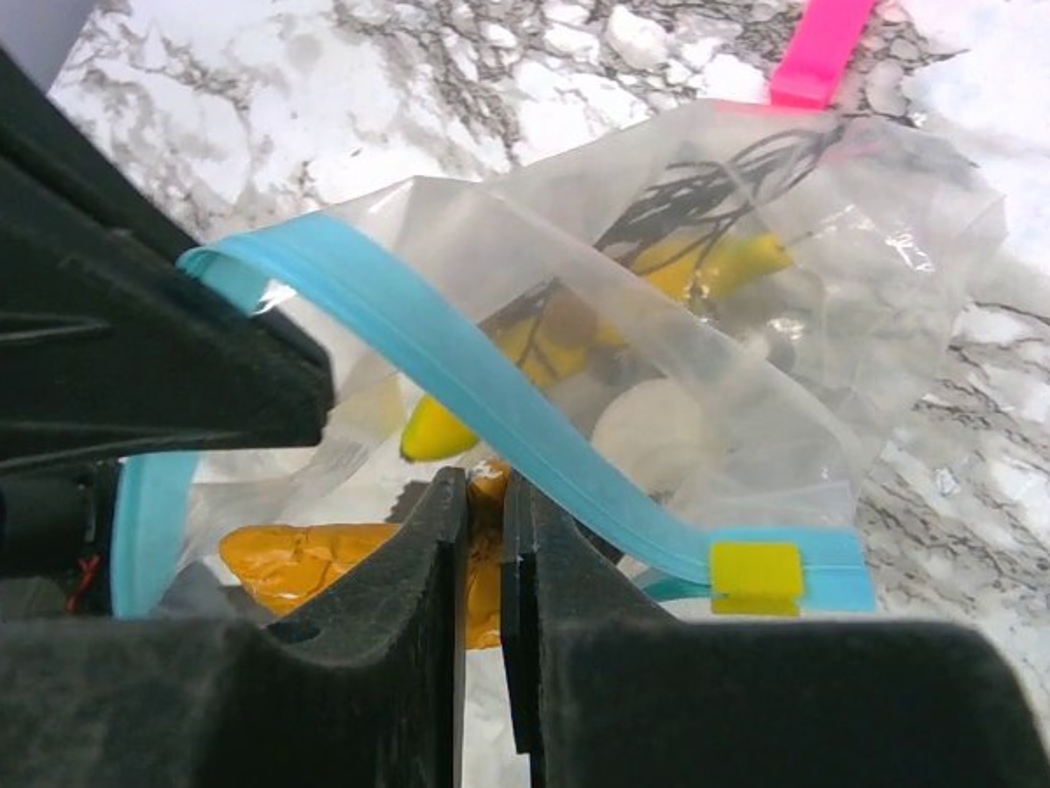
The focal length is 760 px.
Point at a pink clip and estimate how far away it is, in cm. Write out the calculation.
Position in the image: (821, 34)
Edges: (802, 21), (854, 46)
Size in the image = sqrt((854 - 802)^2 + (46 - 21)^2) = 58 px
Real size ≈ 2.5 cm
Depth = focal length * real size / size in the image = 760 * 2.5 / 58 = 32.8 cm
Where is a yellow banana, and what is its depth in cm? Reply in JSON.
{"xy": [697, 272], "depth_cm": 31.4}
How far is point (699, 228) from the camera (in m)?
0.320
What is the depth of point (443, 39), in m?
0.404
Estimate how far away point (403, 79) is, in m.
0.412
